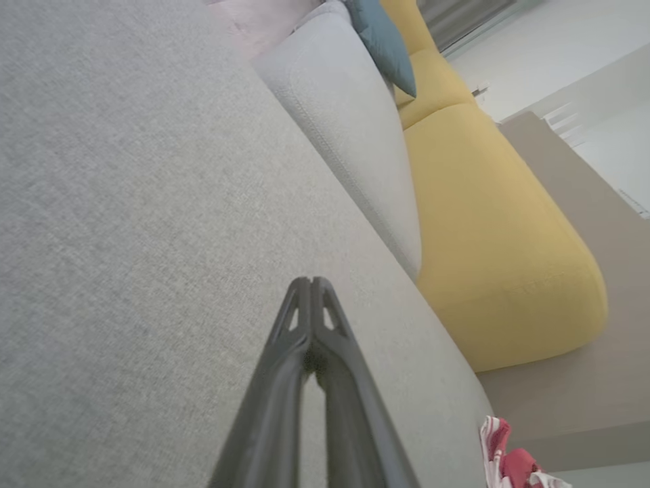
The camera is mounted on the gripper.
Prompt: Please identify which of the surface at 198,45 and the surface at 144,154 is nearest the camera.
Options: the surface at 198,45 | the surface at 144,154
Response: the surface at 144,154

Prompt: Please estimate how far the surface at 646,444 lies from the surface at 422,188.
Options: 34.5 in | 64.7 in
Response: 34.5 in

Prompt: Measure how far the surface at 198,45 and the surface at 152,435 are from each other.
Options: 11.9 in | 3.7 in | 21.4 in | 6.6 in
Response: 11.9 in

